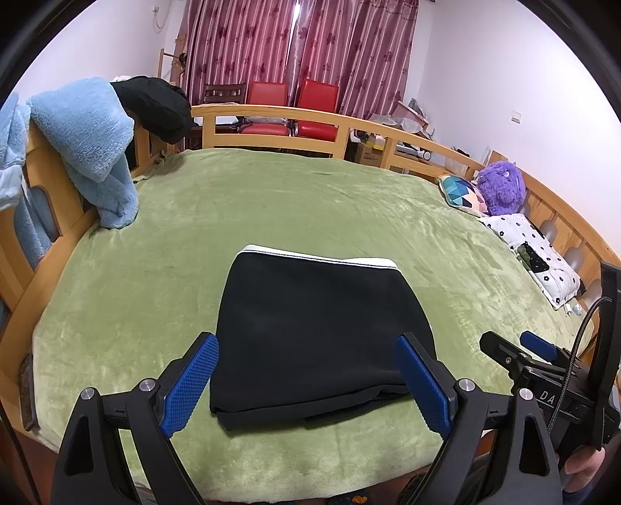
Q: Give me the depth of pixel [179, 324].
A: It's about 34.4 cm away.
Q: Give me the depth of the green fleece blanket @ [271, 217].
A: It's about 63.4 cm away.
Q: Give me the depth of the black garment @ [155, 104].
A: It's about 50.7 cm away.
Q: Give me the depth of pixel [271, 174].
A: It's about 85.8 cm away.
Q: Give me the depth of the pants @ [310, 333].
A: It's about 34.0 cm away.
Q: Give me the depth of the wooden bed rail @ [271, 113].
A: It's about 90.9 cm away.
